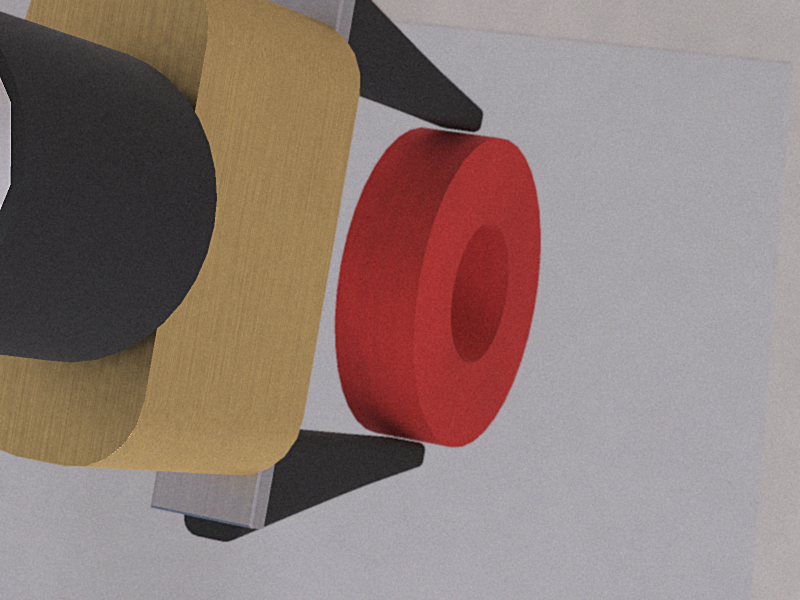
Ranking the point at (102,113) and the point at (530,141) by depth, the farther comes out as the point at (530,141).
The distance from the camera to the point at (251,98) is 19.4 inches.
From the camera's viewpoint, the farther of the point at (49,85) and the point at (21,3) is the point at (21,3).
The distance between the lens and the point at (538,591) is 36.9 inches.
The point at (228,354) sits 19.7 inches from the camera.
From the point at (102,113) to the point at (251,98) it is 2.4 inches.
